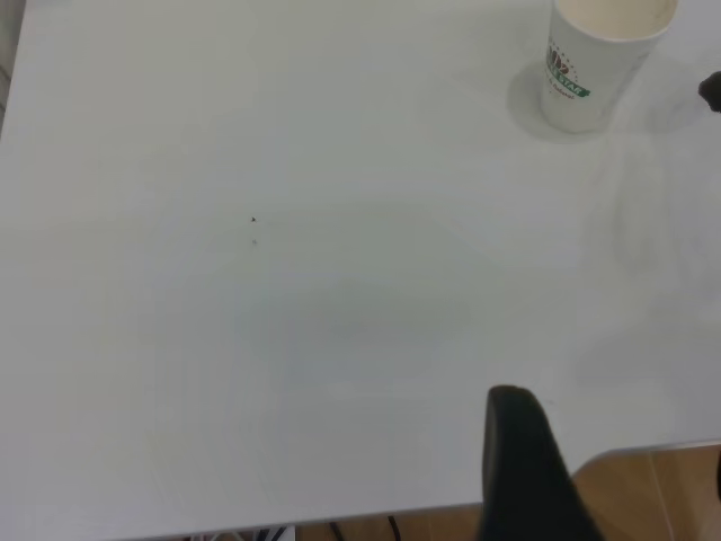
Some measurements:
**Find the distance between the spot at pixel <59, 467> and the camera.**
Approximately 47 centimeters

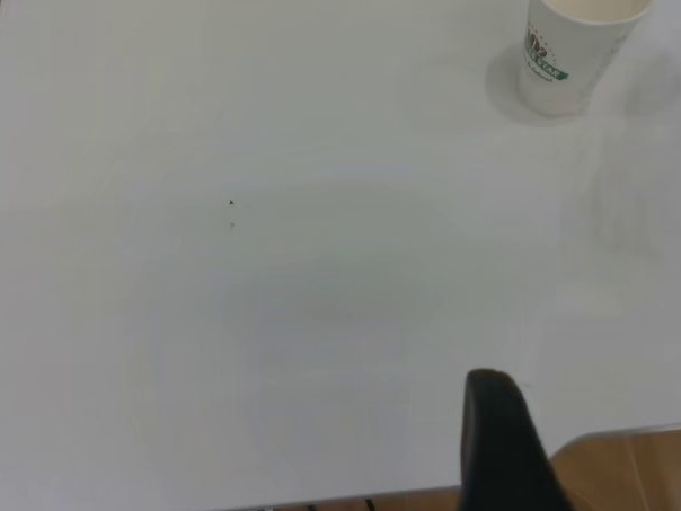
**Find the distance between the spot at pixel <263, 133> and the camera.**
Approximately 58 centimeters

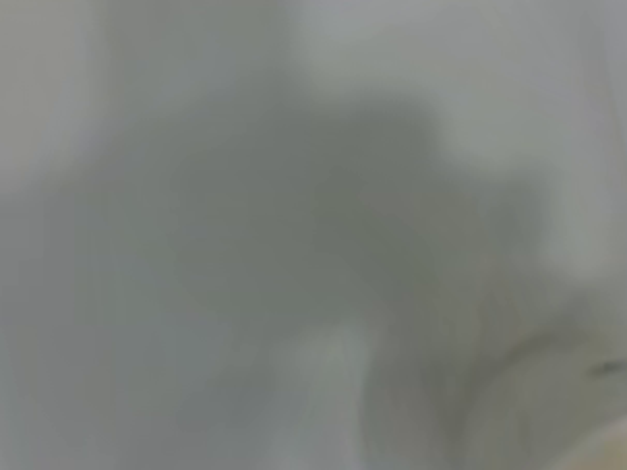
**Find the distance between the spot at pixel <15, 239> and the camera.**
Approximately 37 centimeters

